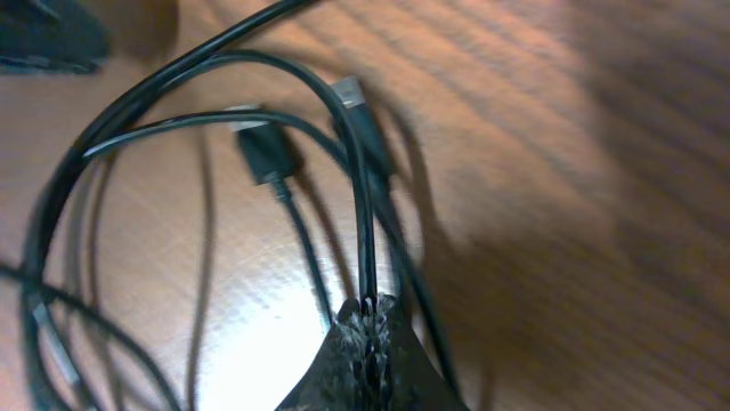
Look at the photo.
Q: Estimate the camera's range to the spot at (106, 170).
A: 164 mm
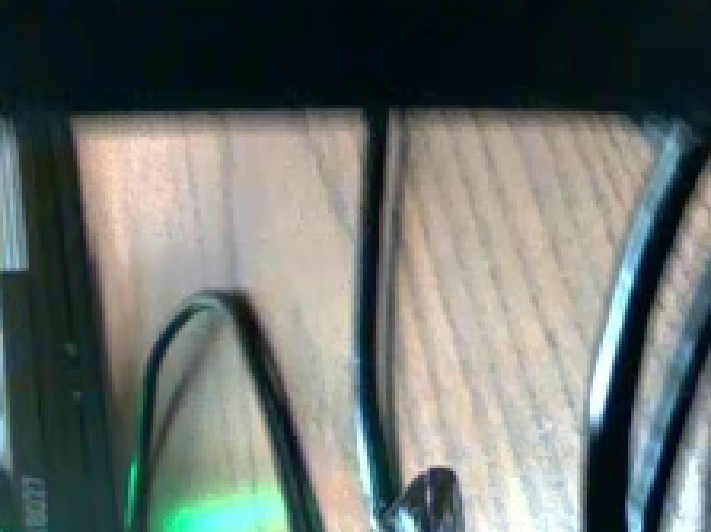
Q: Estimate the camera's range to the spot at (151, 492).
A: 316 mm
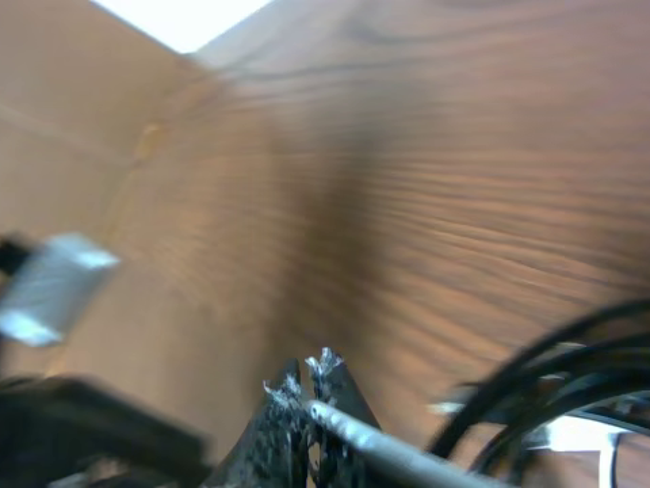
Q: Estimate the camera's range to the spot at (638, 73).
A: 165 mm
